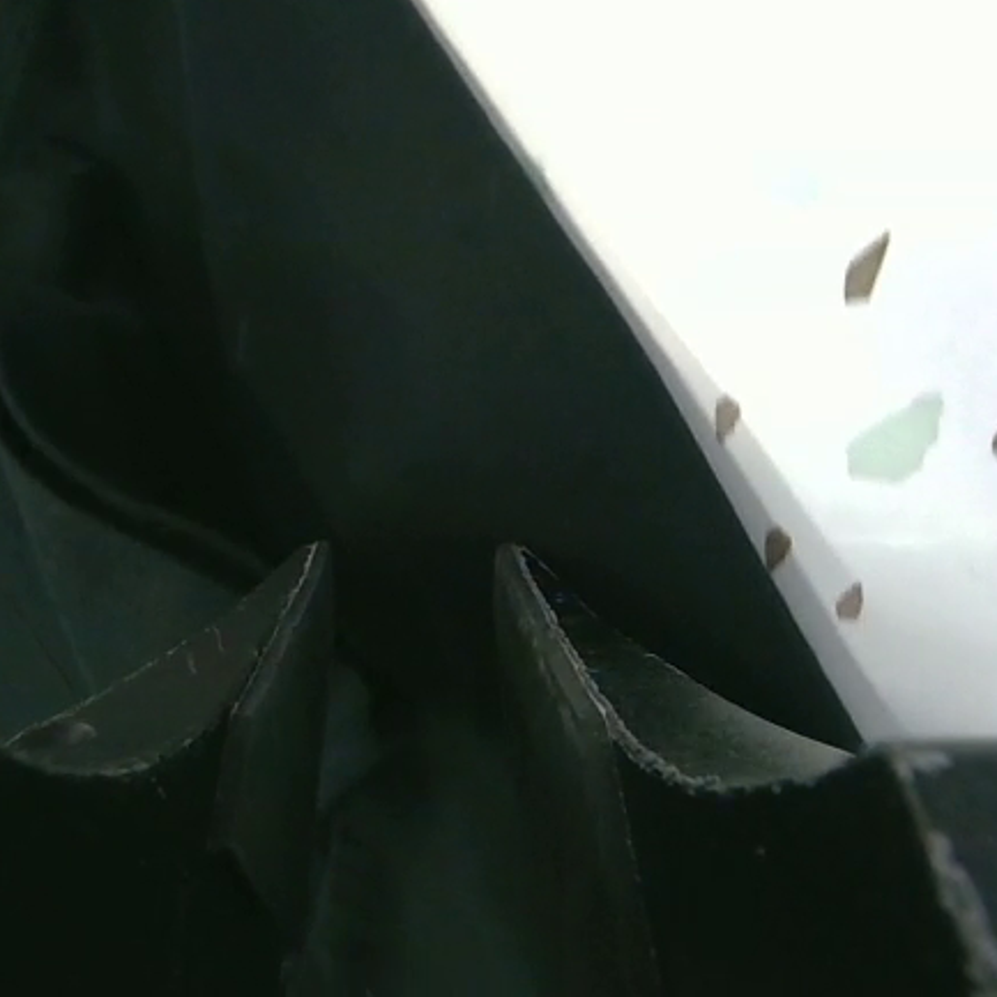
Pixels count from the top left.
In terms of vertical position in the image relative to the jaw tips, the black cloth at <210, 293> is further up.
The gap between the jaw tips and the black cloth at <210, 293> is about 7.5 cm.
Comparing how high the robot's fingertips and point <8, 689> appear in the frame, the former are higher.
